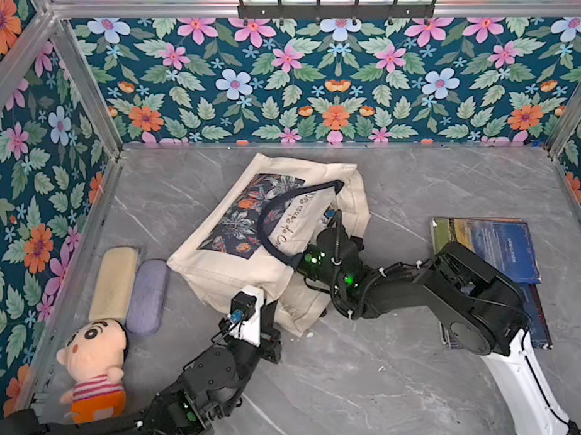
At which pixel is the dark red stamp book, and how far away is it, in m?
(452, 340), 0.599 m
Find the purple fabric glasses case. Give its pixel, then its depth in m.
(147, 299), 0.916 m
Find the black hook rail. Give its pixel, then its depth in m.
(356, 10), 0.924 m
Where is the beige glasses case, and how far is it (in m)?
(111, 297), 0.910 m
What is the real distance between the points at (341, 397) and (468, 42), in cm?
79.3
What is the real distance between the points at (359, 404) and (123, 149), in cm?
88.2
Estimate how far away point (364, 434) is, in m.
0.801
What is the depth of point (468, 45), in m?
1.042
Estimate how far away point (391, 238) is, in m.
1.045
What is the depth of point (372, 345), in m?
0.893
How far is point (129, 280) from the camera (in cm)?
94.0
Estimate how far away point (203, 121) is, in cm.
120.7
